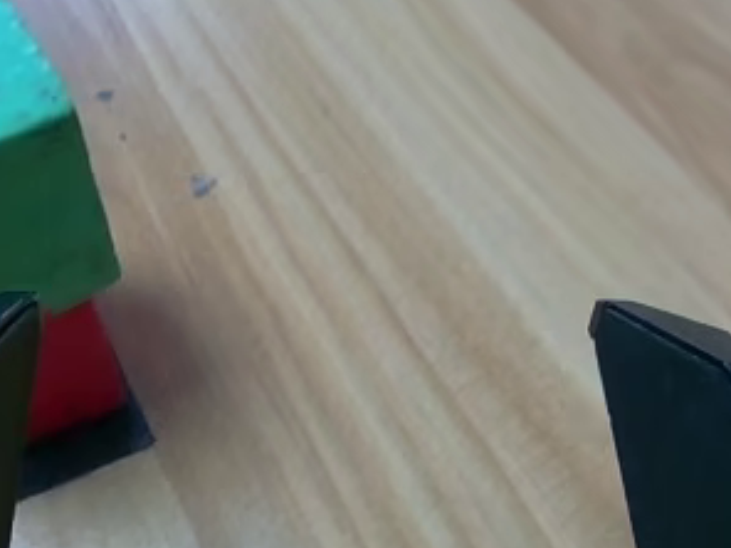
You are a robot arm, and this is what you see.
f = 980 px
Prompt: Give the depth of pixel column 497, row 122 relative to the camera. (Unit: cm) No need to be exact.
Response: I'd say 25 cm.

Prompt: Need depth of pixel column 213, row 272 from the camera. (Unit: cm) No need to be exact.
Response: It's roughly 22 cm from the lens.

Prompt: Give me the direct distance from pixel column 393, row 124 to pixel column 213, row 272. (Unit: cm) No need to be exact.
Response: Around 6 cm, point to point.

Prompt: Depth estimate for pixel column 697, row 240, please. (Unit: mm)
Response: Depth: 225 mm.

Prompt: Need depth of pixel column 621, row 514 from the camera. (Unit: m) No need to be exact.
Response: Approximately 0.18 m.

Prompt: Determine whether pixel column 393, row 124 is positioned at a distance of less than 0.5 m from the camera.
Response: Yes.

